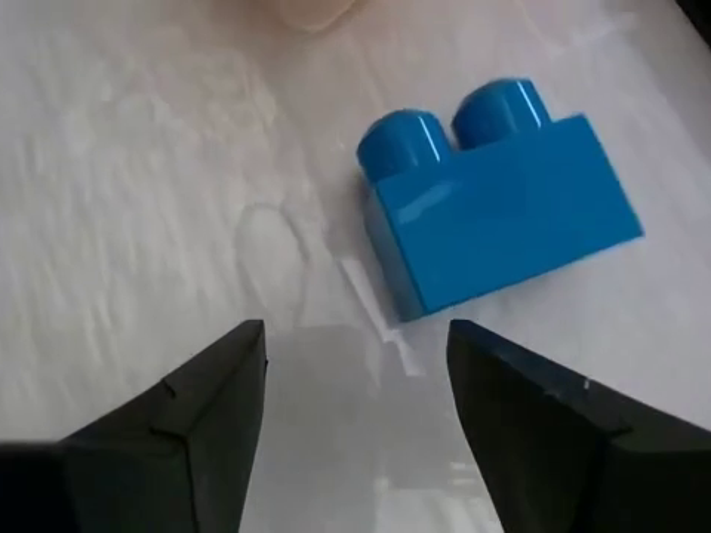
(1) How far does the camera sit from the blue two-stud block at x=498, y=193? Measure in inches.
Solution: 5.3 inches
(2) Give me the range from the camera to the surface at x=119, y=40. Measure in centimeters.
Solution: 17.0 centimeters
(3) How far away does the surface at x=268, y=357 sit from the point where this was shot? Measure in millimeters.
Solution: 151 millimeters
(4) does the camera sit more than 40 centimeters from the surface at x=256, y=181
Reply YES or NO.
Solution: NO
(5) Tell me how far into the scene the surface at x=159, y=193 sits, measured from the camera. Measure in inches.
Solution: 6.3 inches
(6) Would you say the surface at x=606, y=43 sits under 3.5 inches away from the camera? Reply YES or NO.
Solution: NO
